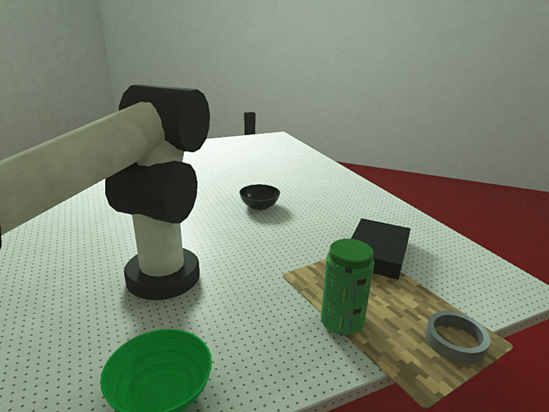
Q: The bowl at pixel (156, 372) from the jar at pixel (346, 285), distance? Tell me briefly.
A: Somewhere around 313 mm.
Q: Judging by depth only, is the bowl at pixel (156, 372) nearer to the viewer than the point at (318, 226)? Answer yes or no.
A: Yes
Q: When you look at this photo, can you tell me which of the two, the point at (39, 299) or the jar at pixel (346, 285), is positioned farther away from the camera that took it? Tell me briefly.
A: The point at (39, 299) is further away.
